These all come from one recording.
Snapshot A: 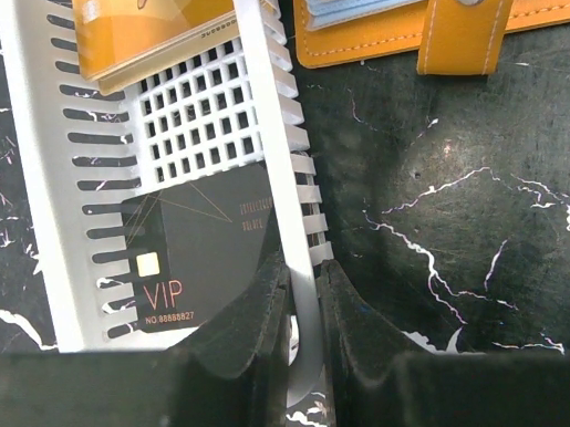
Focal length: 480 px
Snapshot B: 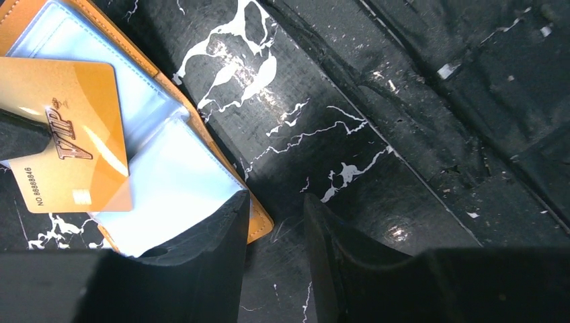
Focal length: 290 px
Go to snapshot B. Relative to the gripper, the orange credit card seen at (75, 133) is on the left.
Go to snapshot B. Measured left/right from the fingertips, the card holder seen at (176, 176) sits 53 mm to the left.
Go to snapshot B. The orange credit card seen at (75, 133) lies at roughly 144 mm from the camera.
